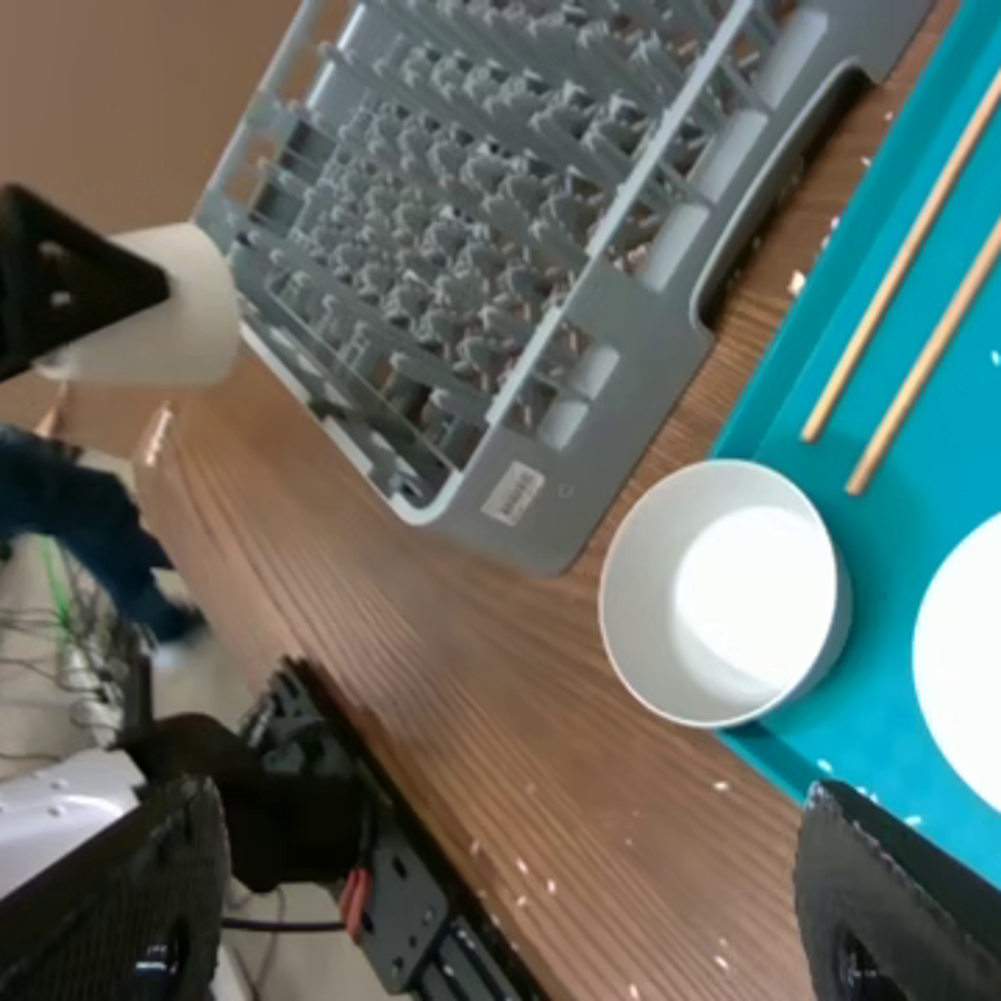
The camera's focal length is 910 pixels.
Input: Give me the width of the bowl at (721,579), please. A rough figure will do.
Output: 0.12 metres
